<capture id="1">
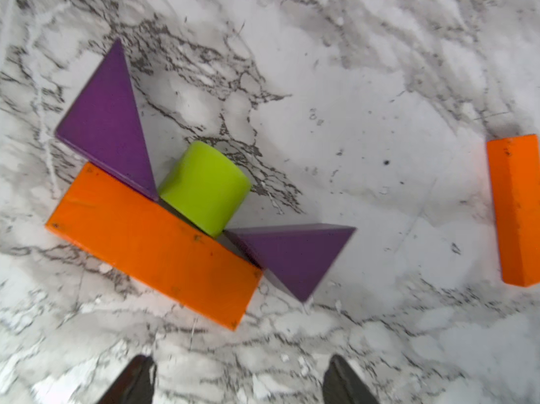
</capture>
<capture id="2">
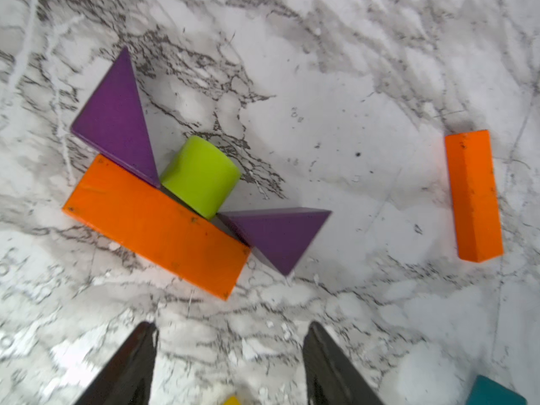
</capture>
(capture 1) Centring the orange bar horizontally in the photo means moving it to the right.
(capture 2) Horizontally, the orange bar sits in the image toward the left.
